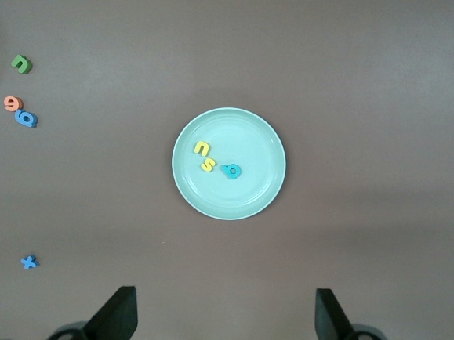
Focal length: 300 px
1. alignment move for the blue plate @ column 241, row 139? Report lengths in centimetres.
Right by 0.0 cm, up by 9.5 cm
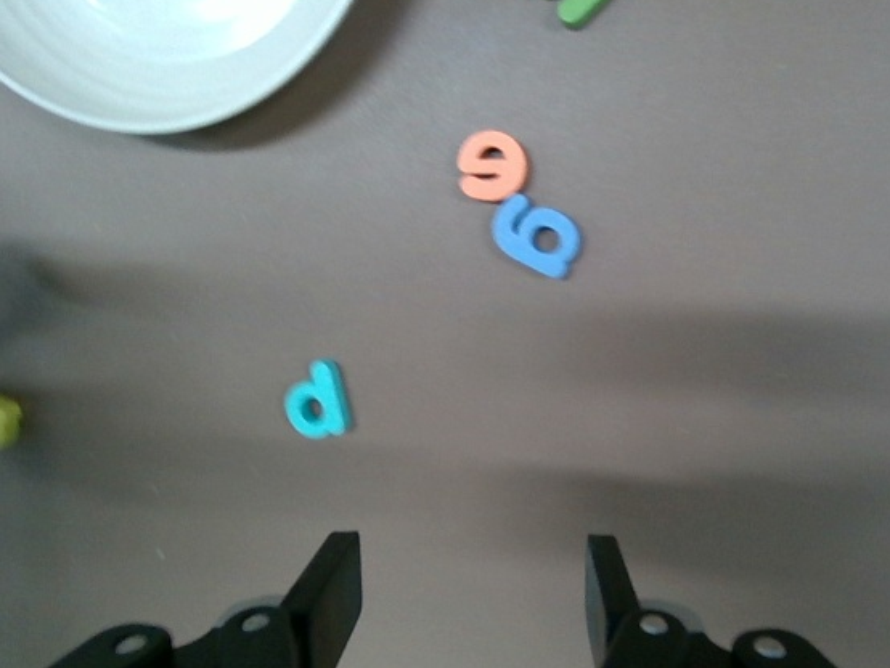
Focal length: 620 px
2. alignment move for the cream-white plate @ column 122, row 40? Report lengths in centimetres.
Left by 14.7 cm, up by 16.9 cm
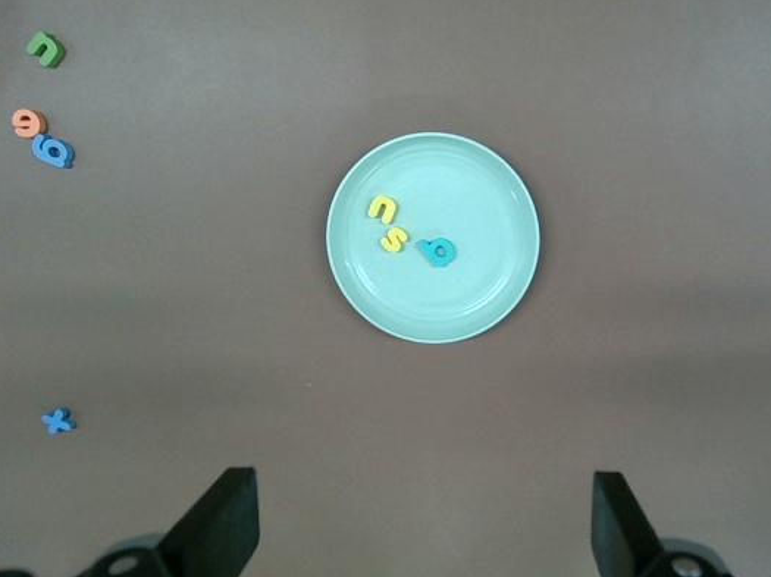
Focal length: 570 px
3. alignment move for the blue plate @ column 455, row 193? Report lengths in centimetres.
Right by 0.3 cm, up by 9.5 cm
